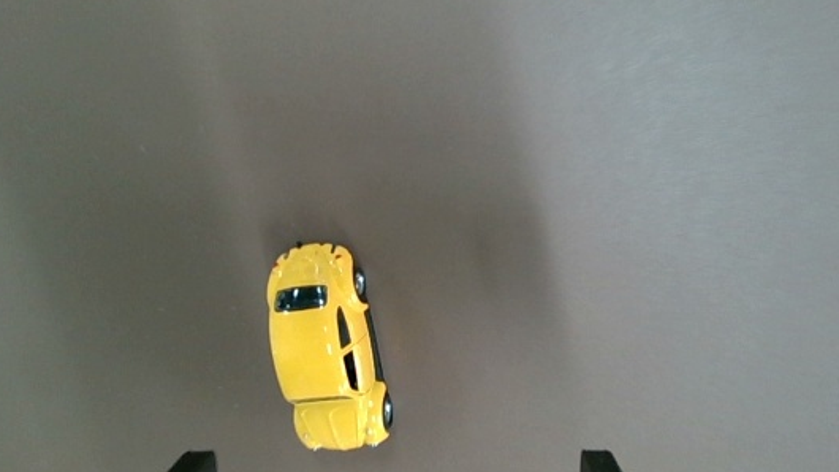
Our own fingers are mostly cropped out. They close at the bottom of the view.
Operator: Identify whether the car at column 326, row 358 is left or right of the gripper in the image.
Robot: left
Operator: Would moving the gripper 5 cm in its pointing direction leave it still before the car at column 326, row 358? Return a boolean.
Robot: true
